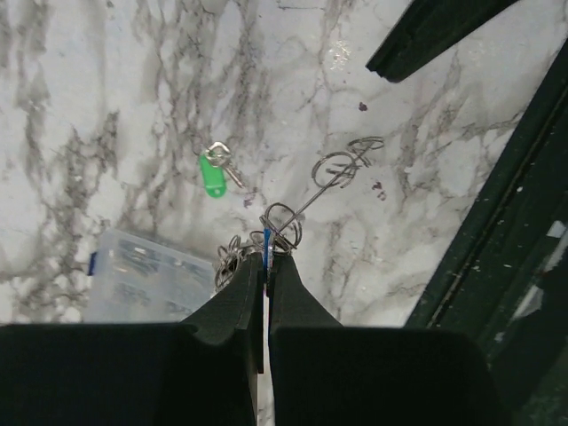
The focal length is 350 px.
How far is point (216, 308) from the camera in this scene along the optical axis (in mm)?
87

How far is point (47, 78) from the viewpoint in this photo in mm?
373

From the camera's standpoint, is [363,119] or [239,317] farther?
[363,119]

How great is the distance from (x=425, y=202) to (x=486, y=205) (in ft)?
0.20

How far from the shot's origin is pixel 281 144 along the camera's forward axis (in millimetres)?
357

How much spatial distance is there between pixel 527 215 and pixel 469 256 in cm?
6.8

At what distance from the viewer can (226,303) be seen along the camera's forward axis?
0.293 ft

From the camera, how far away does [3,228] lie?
1.363 ft

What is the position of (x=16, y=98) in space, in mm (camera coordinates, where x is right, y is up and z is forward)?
(-300, 131, 382)

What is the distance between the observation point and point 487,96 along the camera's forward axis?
1.067 ft

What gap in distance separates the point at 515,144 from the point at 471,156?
4.2 centimetres

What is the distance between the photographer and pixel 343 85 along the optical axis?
0.34m

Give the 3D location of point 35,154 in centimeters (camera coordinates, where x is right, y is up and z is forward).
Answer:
(-28.7, 7.1, 39.2)

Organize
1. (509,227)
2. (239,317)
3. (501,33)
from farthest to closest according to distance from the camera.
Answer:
1. (509,227)
2. (501,33)
3. (239,317)

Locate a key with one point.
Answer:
[264,242]

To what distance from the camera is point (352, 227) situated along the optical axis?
0.36 meters

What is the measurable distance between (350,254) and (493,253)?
146 millimetres

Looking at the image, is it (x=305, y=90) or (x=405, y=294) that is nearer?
(x=305, y=90)
